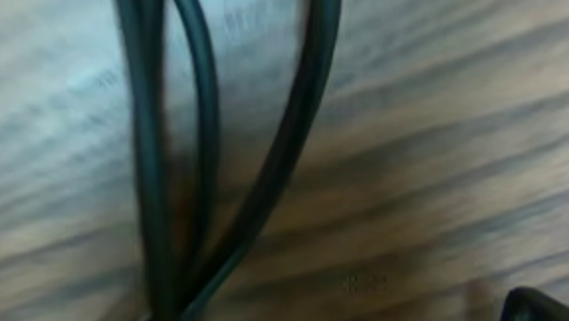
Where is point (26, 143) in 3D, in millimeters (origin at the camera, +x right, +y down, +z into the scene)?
(-48, -3, 116)

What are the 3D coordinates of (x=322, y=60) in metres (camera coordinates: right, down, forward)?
(0.007, -0.018, 0.118)

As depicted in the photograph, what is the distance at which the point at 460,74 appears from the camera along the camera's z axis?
0.12m

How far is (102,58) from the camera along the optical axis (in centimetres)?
11.6

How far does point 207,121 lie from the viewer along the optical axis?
11.7 centimetres

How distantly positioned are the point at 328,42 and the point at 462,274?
0.156ft

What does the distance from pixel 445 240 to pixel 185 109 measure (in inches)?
2.05

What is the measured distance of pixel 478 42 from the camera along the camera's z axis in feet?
0.40

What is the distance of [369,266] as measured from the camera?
12.2 cm

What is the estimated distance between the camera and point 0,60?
0.374 ft

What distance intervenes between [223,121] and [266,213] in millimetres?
18

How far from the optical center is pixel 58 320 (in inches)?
4.66

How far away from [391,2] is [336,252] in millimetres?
46

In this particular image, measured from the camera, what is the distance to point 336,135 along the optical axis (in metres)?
0.12

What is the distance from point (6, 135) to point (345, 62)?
65mm

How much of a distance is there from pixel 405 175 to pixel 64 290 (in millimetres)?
66

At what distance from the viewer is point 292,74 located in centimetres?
11.8

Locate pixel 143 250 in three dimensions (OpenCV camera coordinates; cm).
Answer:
(-2.6, 1.6, 11.8)
